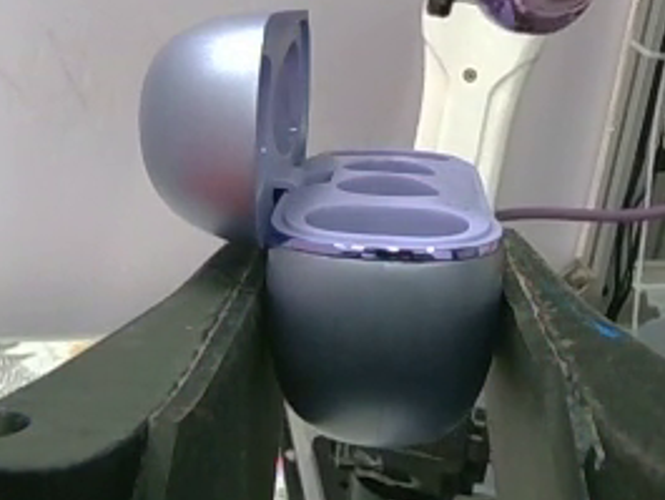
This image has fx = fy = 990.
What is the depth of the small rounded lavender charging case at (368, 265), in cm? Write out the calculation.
True size ≈ 5.2 cm
Opposite edges: (216, 20), (463, 417)
Apparent size = √((463 - 216)² + (417 - 20)²) = 468 px
Distance from the camera = focal length × true size / apparent size = 990 × 5.2 / 468 = 11.0 cm
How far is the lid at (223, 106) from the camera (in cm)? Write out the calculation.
True size ≈ 2.4 cm
Opposite edges: (217, 236), (228, 17)
Apparent size = √((228 - 217)² + (236 - 17)²) = 219 px
Distance from the camera = focal length × true size / apparent size = 990 × 2.4 / 219 = 10.8 cm
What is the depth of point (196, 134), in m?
0.105
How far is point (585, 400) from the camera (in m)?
0.081
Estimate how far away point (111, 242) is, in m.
0.778
